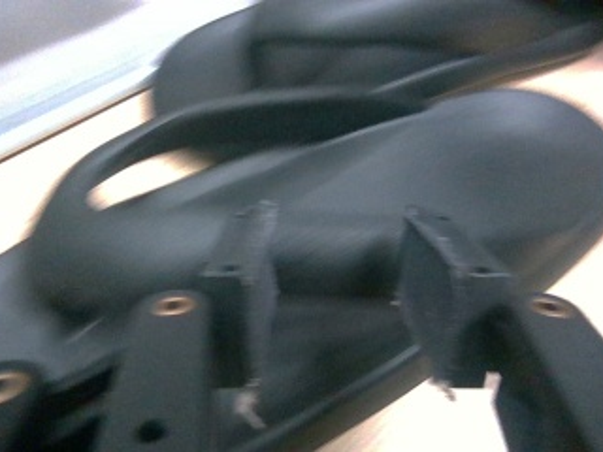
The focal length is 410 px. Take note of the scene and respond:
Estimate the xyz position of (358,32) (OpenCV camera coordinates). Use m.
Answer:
(0.033, -0.110, 0.233)

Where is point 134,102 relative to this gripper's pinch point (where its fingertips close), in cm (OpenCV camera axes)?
(-10.5, -7.9, 12.0)

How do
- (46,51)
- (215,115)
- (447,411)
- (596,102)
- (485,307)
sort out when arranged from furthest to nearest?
(46,51), (596,102), (215,115), (447,411), (485,307)

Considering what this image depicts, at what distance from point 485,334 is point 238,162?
0.141 meters

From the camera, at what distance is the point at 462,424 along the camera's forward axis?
0.123 metres

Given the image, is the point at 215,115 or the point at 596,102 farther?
the point at 596,102

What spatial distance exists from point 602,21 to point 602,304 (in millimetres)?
192

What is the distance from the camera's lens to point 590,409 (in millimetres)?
49

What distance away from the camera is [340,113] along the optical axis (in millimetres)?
201

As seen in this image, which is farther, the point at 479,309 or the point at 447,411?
the point at 447,411

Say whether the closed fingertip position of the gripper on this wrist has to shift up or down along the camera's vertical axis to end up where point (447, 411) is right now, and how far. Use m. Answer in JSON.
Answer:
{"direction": "down", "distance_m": 0.049}

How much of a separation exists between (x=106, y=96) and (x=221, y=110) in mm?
79

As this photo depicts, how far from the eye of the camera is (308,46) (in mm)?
232

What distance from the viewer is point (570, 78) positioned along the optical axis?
0.782 ft

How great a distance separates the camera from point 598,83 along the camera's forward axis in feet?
0.771

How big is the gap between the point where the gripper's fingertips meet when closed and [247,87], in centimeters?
13.8

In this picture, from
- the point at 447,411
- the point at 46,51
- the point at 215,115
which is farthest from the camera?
the point at 46,51

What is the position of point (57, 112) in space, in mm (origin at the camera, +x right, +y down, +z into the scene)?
(-135, -63, 224)

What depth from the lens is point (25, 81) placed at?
24.1 cm

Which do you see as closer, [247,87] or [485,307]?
[485,307]

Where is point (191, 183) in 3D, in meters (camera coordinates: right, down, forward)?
(-0.049, -0.019, 0.183)

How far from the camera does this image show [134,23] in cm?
27.5

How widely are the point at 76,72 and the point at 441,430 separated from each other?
0.266 meters

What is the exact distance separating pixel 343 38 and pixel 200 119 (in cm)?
9.8

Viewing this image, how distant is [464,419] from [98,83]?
0.248 metres

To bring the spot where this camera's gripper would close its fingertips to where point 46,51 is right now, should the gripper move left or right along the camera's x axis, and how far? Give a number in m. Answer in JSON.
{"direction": "left", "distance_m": 0.173}

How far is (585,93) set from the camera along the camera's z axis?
0.230 m
